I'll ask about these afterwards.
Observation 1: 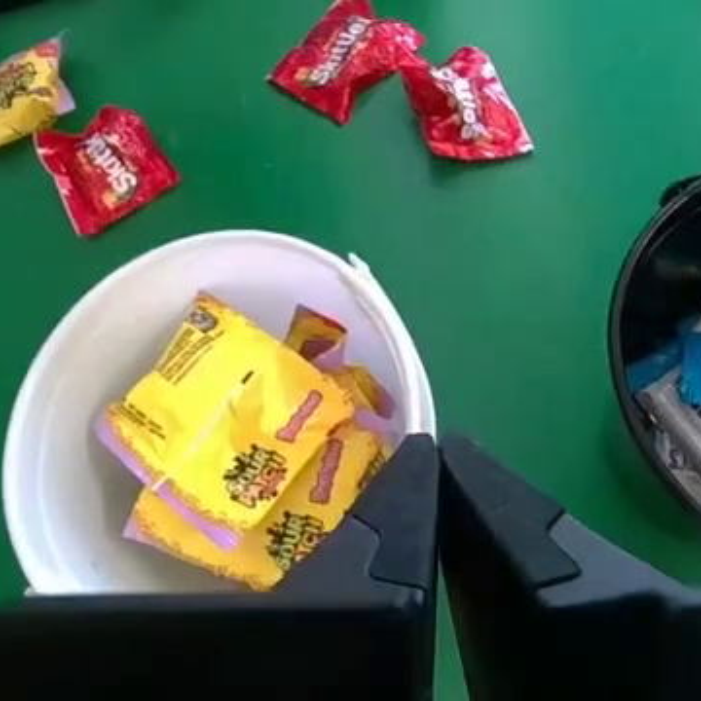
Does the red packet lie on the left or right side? Left
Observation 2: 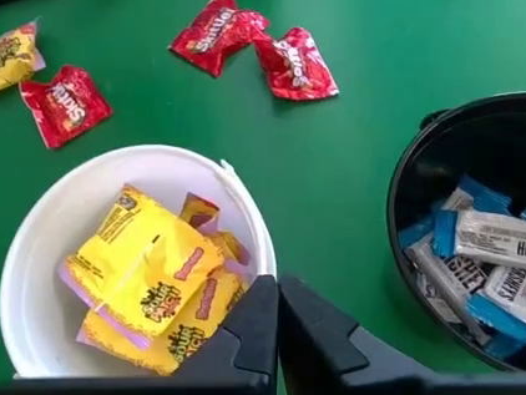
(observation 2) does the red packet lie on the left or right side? Left
